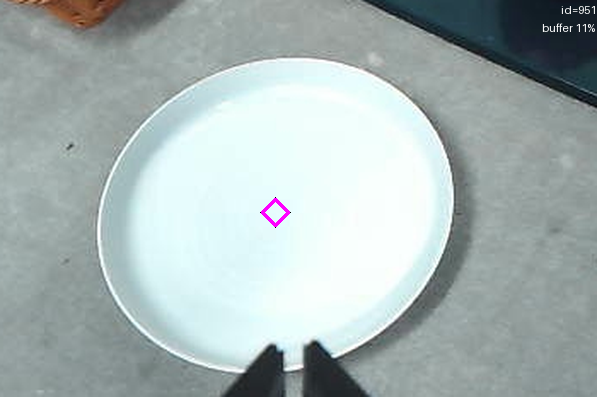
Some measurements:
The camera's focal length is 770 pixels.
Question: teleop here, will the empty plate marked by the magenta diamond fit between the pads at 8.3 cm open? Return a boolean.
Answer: false

